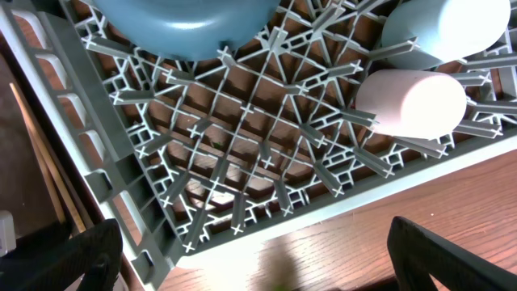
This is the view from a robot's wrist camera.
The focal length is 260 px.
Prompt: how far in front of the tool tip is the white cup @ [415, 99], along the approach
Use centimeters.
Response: 14.8 centimeters.

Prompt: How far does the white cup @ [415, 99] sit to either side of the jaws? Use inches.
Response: Right 5.3 inches.

